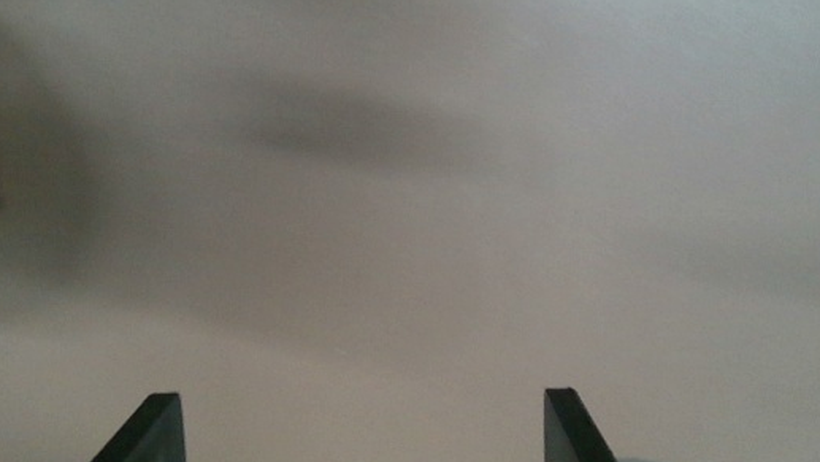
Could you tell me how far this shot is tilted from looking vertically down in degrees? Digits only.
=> 27
